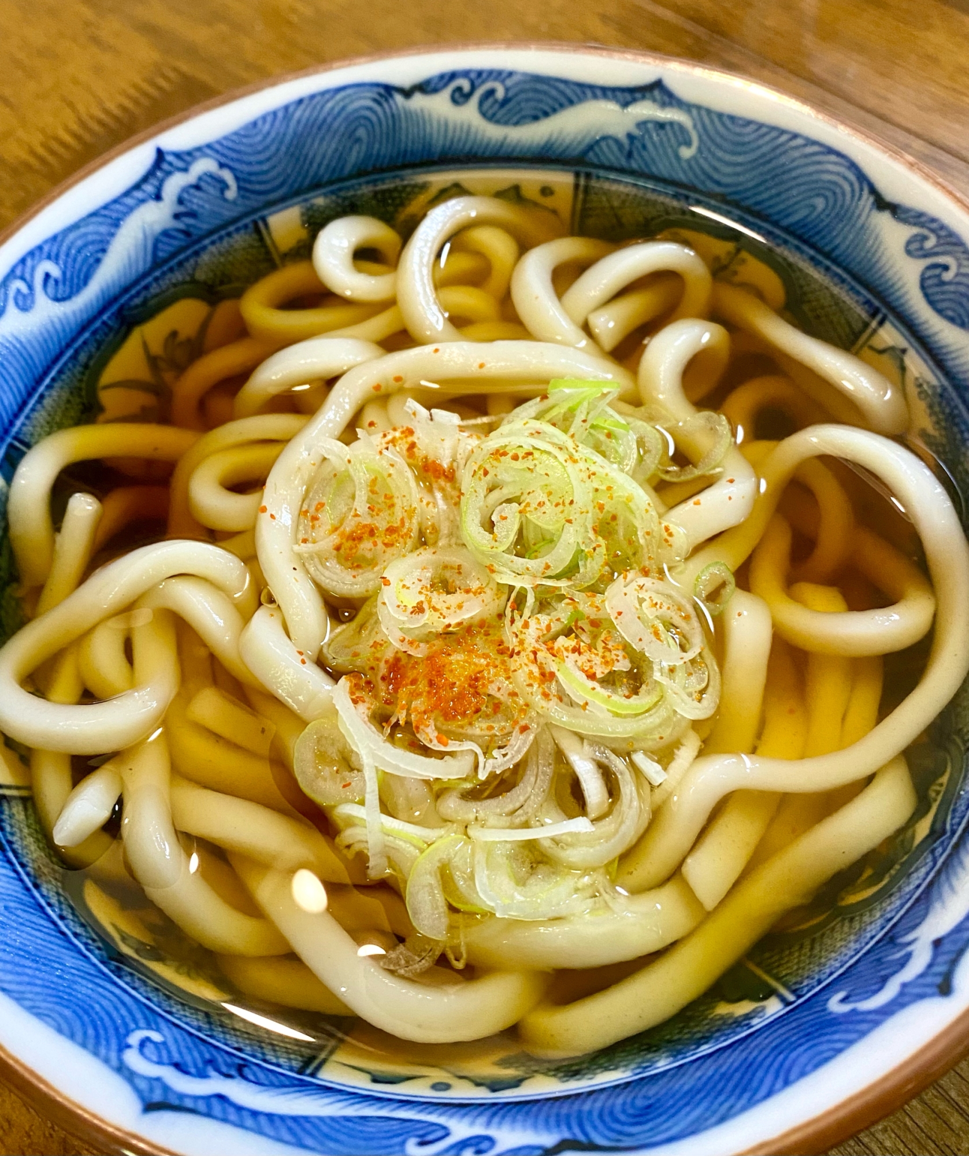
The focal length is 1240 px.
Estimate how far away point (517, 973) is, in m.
0.213
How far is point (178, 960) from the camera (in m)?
0.216
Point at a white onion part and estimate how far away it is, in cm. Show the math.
Location: (530, 831)
Endpoints: (470, 836), (593, 826)
Apparent span = √((593 − 470)² + (836 − 826)²) = 123 px
Physical span ≈ 2.1 cm
Distance = focal length × physical span / apparent span = 1240 × 2.1 / 123 = 21.2 cm
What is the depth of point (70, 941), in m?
0.206
